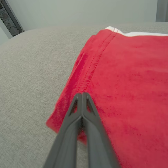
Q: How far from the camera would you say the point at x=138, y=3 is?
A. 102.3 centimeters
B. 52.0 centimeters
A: B. 52.0 centimeters
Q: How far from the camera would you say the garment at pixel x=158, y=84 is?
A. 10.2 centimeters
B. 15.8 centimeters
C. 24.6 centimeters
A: A. 10.2 centimeters
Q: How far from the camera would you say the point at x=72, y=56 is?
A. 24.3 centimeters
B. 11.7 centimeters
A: A. 24.3 centimeters
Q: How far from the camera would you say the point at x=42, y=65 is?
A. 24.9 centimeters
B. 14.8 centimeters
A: A. 24.9 centimeters
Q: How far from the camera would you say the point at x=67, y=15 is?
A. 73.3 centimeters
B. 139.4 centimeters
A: A. 73.3 centimeters
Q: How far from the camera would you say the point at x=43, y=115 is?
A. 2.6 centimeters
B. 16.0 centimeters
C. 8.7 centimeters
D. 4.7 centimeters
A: B. 16.0 centimeters
